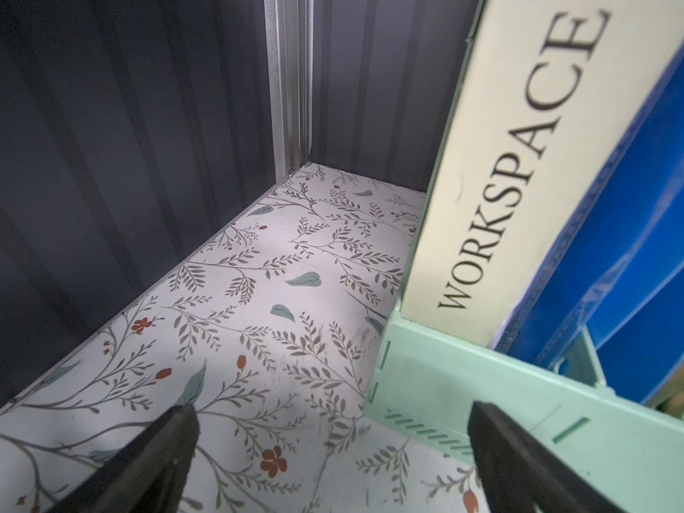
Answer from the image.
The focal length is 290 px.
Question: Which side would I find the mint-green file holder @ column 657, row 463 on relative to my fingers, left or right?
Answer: right

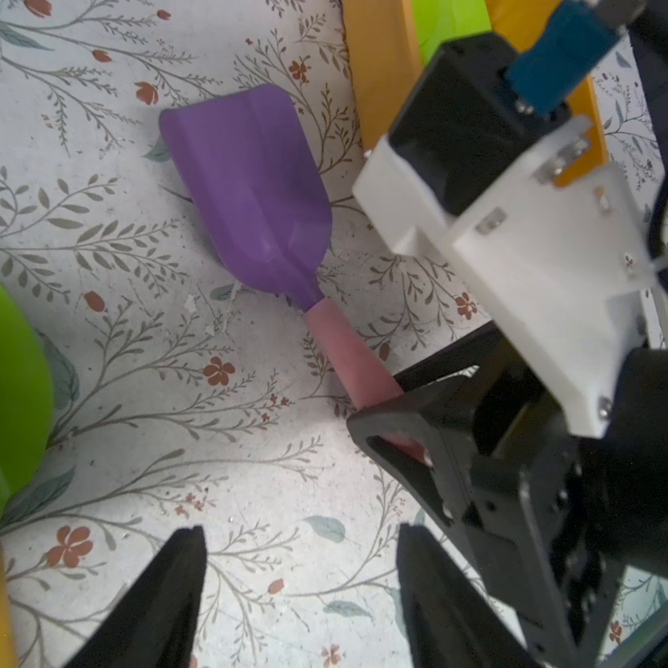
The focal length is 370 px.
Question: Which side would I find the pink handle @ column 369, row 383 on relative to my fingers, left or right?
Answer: right

